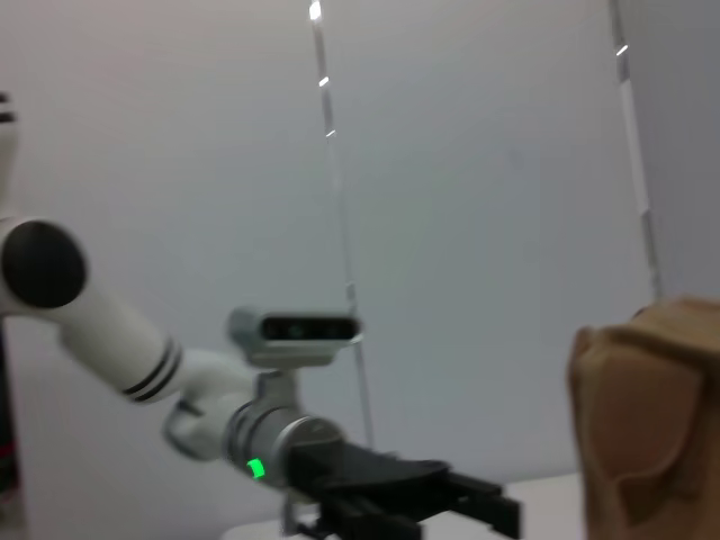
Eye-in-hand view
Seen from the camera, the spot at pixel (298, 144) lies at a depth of 91.3 centimetres.
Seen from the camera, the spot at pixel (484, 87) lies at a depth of 93.7 centimetres.
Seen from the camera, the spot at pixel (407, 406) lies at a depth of 92.0 centimetres.
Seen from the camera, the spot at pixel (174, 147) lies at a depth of 89.8 centimetres.
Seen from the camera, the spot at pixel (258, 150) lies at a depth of 90.8 centimetres.
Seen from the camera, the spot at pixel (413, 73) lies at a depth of 93.0 centimetres.
